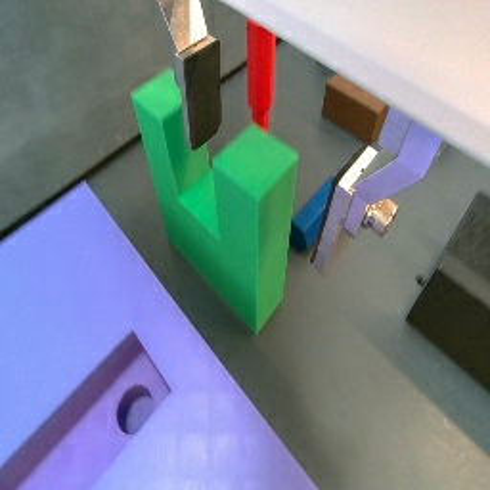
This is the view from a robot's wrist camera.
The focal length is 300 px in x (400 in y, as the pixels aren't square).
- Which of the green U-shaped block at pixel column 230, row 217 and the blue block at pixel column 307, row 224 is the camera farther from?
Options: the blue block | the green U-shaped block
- the blue block
